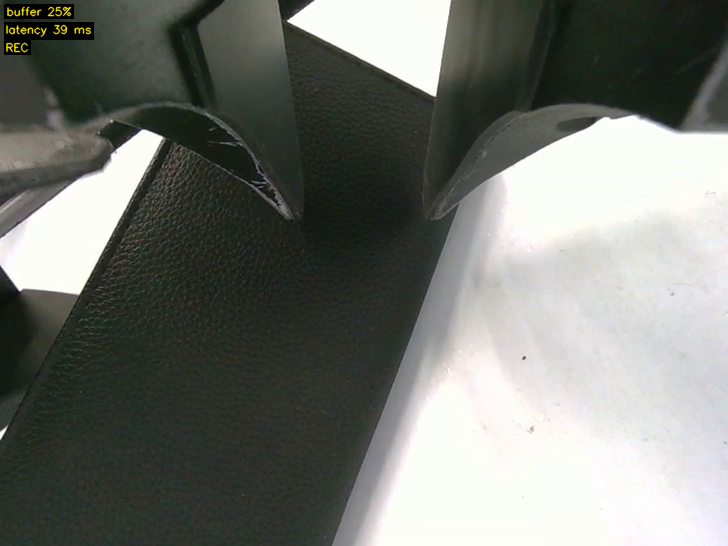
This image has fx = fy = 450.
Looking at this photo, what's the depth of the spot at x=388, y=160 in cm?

16.3 centimetres

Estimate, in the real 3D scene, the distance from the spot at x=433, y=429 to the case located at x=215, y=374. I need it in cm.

7.8 centimetres

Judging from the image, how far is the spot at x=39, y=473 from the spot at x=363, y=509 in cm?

10.6 centimetres

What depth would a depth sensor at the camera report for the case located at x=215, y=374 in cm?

14.6 centimetres

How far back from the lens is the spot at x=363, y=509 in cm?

16.2 centimetres

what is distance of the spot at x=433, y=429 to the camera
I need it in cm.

15.8 centimetres

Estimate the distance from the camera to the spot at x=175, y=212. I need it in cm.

15.3 centimetres

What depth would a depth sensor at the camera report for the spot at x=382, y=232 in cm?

16.0 centimetres

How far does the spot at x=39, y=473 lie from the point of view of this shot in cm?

13.4 centimetres

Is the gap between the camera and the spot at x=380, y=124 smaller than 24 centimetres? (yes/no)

yes

